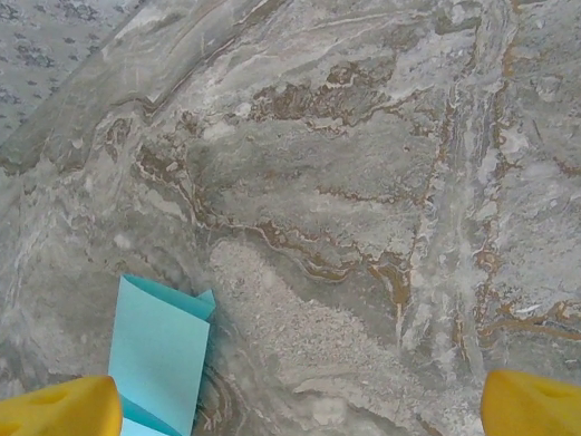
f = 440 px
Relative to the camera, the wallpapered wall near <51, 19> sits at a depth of 52.4 cm.
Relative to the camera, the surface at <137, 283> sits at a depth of 35.7 cm.
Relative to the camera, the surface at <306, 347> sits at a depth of 26.8 cm.
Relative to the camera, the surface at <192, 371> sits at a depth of 31.5 cm.
